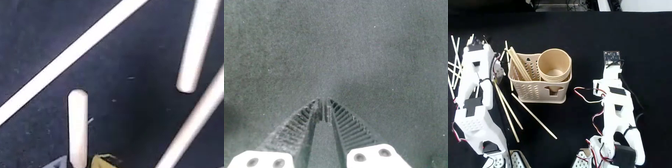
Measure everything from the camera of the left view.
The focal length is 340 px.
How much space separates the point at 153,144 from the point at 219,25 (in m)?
0.057

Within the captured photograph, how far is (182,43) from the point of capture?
0.426 feet

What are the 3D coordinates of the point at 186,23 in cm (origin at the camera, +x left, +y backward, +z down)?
(-2.7, -12.7, -2.2)

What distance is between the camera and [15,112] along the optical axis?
0.142m

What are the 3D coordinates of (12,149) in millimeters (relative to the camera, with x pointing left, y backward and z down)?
(46, -151, 30)

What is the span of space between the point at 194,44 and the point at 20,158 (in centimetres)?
9.2

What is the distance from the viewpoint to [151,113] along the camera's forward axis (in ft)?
0.470

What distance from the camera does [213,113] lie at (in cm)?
14.3

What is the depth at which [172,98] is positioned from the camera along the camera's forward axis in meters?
0.140

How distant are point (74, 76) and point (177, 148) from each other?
0.187 feet

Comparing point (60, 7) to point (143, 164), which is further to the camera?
point (143, 164)

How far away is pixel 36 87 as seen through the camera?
0.136 metres

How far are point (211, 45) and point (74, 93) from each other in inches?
2.18

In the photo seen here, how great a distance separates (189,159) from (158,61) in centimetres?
5.1

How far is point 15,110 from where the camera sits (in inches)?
5.56

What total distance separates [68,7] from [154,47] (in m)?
0.035

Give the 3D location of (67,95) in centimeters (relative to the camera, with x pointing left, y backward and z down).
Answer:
(1.8, -13.8, 0.5)

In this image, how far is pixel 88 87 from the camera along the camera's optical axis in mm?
137

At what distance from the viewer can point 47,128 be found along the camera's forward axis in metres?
0.146
